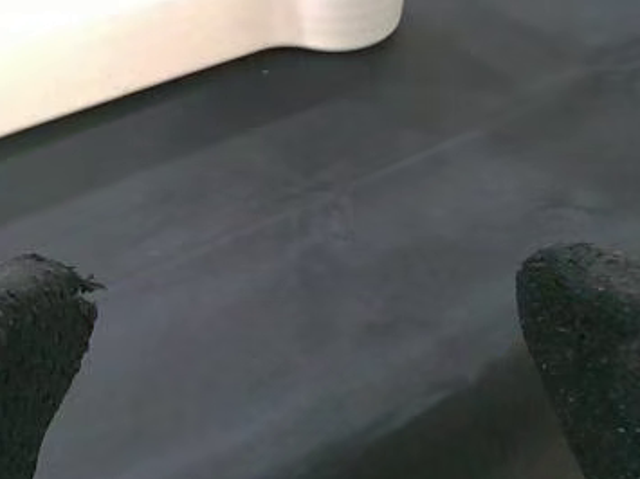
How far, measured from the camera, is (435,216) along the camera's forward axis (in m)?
0.250

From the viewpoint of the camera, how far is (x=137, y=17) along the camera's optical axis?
10.56 inches

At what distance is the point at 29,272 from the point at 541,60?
0.271 m

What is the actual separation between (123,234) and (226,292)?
0.140ft

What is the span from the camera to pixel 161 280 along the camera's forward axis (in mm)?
228

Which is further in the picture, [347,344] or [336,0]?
[336,0]

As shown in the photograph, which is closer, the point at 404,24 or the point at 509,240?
the point at 509,240

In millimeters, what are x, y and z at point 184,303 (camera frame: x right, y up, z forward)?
(-42, -20, 223)

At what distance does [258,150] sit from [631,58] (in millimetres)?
163

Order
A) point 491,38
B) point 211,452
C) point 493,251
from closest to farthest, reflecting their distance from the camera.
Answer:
point 211,452 → point 493,251 → point 491,38

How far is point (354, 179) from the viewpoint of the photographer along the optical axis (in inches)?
10.32

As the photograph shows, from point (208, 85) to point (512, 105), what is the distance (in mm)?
121

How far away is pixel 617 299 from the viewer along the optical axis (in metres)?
0.085

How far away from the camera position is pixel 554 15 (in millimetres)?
338

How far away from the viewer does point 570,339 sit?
0.305 feet

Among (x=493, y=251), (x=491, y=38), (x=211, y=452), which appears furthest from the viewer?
(x=491, y=38)

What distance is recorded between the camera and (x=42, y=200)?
0.248 metres

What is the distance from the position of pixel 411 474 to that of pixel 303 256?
0.073 m

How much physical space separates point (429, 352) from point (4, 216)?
148 millimetres

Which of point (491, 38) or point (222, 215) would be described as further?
point (491, 38)

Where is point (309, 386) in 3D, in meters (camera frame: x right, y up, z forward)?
(-0.003, -0.041, 0.207)

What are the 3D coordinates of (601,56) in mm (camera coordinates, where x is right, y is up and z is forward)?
(117, 77, 315)

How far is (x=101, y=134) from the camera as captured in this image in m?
0.272
